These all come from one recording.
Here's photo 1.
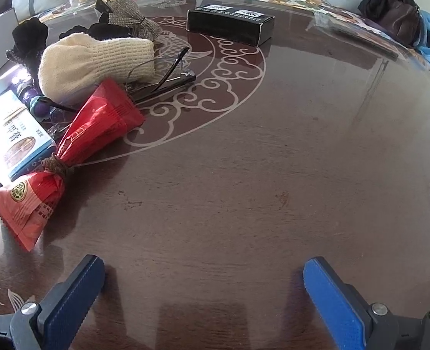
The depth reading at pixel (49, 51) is 144 millimeters.
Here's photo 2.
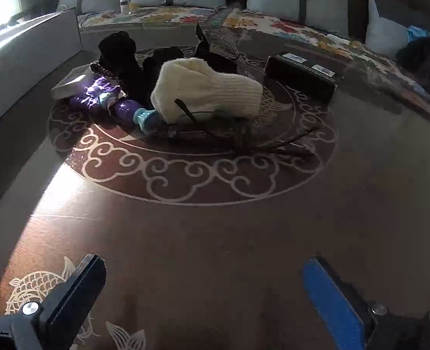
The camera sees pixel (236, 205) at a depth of 169 millimeters.
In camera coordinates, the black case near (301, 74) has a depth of 281 millimeters.
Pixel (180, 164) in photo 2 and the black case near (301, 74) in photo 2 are 212 millimeters apart.
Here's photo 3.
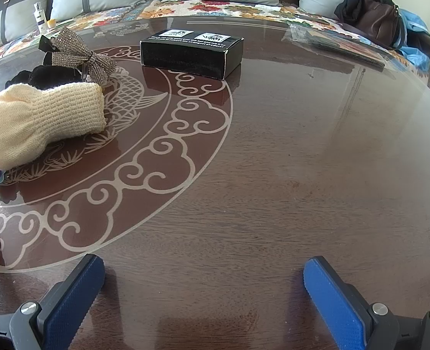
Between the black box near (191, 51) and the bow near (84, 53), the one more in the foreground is the bow.
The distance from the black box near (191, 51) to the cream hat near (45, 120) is 152 millimeters.
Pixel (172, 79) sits 225 millimeters from the camera.
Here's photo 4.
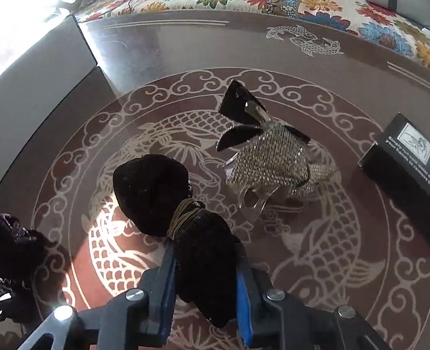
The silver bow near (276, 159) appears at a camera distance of 115 millimeters.
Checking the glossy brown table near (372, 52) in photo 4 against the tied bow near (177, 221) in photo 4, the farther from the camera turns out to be the glossy brown table.
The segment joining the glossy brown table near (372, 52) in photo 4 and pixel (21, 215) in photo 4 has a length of 486 millimeters.
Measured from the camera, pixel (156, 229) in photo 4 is 136 millimeters away.
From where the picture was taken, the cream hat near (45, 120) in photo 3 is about 130 millimeters away.
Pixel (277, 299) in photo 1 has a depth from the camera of 102 millimeters.
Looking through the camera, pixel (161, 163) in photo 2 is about 190 millimeters away.
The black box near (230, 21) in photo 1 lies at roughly 245 millimeters from the camera.
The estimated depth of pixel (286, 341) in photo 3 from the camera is 88 millimeters.
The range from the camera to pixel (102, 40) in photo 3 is 329 millimeters.
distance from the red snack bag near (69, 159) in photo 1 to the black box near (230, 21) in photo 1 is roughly 242 millimeters
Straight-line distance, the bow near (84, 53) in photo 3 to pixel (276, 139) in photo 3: 192 millimeters.
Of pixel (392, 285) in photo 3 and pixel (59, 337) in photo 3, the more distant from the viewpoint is pixel (392, 285) in photo 3.
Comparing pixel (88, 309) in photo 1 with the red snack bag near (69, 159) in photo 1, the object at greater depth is the red snack bag near (69, 159) in photo 1.
